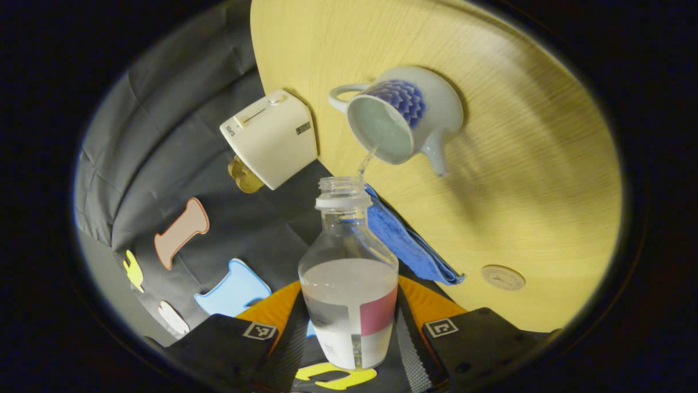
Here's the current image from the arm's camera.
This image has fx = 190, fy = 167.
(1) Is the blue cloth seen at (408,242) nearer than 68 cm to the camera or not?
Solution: Yes
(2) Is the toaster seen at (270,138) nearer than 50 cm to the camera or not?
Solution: Yes
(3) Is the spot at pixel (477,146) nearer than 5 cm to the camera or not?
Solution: No
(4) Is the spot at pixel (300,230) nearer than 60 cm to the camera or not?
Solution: Yes
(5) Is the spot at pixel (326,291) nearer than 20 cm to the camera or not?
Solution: Yes
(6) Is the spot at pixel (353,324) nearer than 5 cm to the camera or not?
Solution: No
